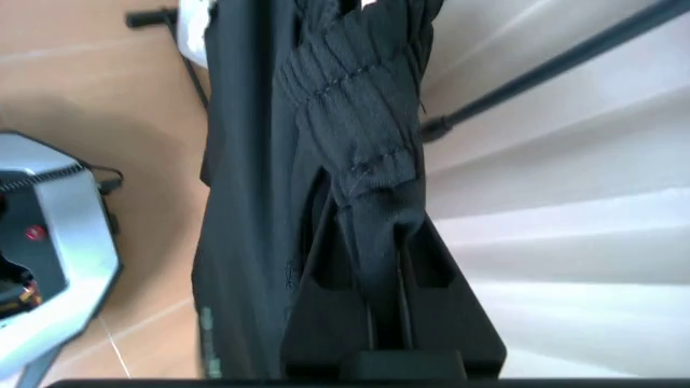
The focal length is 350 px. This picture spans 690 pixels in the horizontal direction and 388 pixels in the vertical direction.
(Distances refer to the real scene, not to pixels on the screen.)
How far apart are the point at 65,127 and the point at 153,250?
0.429 m

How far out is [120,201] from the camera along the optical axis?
100.7 centimetres

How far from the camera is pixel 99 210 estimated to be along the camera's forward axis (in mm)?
785

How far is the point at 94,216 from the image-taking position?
77.8 cm

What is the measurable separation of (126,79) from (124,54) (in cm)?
8.4

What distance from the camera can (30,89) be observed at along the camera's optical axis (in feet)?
3.145

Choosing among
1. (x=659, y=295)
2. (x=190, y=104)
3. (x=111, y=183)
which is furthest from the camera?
(x=190, y=104)

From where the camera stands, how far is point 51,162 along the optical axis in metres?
0.755

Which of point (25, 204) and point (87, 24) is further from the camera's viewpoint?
point (87, 24)

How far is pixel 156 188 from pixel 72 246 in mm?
343

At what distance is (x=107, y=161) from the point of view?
101.6 centimetres

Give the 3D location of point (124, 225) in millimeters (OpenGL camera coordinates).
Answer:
(-626, -90, -998)

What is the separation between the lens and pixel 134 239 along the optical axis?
1.003m

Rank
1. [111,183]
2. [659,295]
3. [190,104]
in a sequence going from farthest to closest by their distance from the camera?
[190,104], [111,183], [659,295]

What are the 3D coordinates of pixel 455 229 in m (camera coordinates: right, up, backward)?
(0.305, -0.091, -0.920)

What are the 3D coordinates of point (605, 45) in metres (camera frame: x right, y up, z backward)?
(0.329, 0.185, -0.423)

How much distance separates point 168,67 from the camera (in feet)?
3.767

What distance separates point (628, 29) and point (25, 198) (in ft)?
3.579

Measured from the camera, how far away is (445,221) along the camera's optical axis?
0.941 metres

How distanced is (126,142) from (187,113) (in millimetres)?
206

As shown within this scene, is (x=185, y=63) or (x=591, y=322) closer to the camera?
(x=591, y=322)

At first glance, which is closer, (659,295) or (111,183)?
(659,295)

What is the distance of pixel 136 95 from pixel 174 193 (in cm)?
33.3
